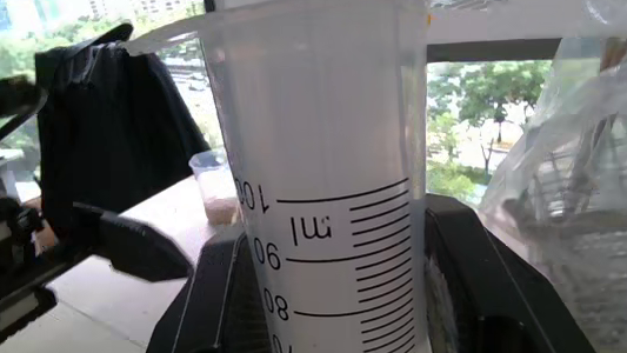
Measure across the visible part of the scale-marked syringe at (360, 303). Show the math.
Real size ≈ 2.8 cm
Edge pixels: (265, 306), (422, 302)
Size in pixels = √((422 − 265)² + (306 − 302)²) = 157 px
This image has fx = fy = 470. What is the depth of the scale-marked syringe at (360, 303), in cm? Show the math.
Distance = focal length × real size / size in pixels = 470 × 2.8 / 157 = 8.4 cm
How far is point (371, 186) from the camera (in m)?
0.071
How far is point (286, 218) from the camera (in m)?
0.073
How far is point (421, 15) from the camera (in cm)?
6.9
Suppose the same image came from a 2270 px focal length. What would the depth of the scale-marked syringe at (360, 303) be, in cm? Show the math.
Distance = focal length × real size / size in pixels = 2270 × 2.8 / 157 = 40.5 cm
